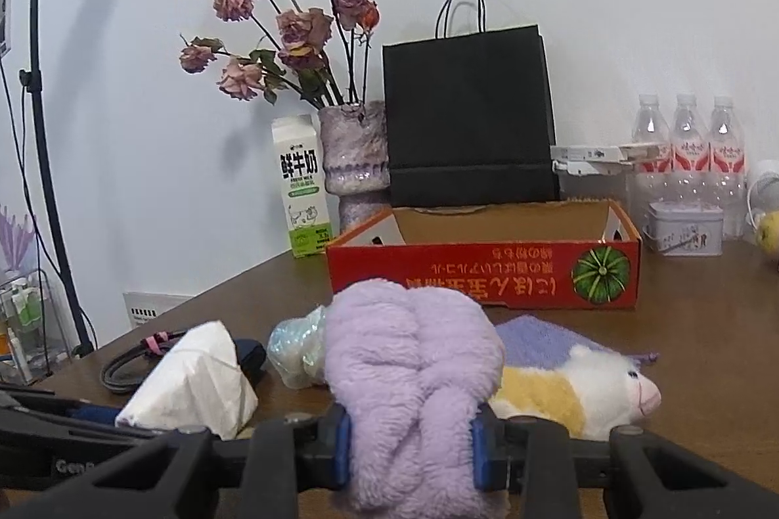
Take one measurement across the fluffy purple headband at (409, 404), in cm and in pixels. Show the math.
True size ≈ 3.7 cm
Opposite edges: (340, 405), (486, 404)
Size in the image = √((486 − 340)² + (405 − 404)²) = 146 px
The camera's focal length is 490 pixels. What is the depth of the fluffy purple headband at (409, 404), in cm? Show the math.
Depth = focal length × true size ÷ size in the image = 490 × 3.7 ÷ 146 = 12.4 cm
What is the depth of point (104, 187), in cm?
123.9
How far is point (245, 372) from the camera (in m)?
0.374
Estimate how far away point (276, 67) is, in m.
0.763
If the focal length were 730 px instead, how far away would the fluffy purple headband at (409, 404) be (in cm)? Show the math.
Depth = focal length × true size ÷ size in the image = 730 × 3.7 ÷ 146 = 18.5 cm
